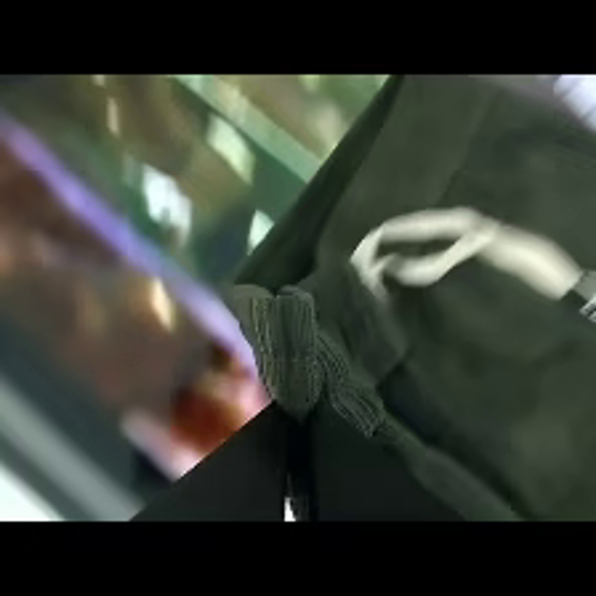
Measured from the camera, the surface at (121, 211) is 37.2 cm away.
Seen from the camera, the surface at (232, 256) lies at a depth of 37.3 cm.
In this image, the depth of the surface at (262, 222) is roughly 38.0 cm.
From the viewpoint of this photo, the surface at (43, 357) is 35.2 cm away.
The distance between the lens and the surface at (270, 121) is 39.5 cm.
